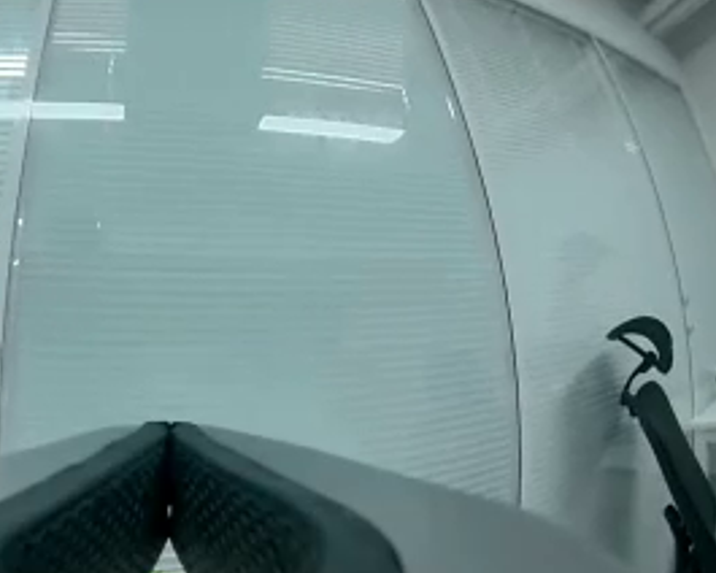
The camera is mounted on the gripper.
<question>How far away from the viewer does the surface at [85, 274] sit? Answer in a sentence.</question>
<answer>The camera is separated from the surface at [85, 274] by 59.8 centimetres.</answer>
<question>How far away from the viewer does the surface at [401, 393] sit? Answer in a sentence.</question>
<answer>The camera is separated from the surface at [401, 393] by 87.6 centimetres.</answer>
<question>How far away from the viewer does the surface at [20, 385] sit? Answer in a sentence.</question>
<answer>The camera is separated from the surface at [20, 385] by 51.7 centimetres.</answer>
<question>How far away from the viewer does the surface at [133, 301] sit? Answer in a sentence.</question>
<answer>The camera is separated from the surface at [133, 301] by 63.8 centimetres.</answer>
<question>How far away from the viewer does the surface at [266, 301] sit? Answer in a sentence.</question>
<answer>The camera is separated from the surface at [266, 301] by 76.2 centimetres.</answer>
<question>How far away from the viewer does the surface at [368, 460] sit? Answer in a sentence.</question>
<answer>The camera is separated from the surface at [368, 460] by 81.8 centimetres.</answer>
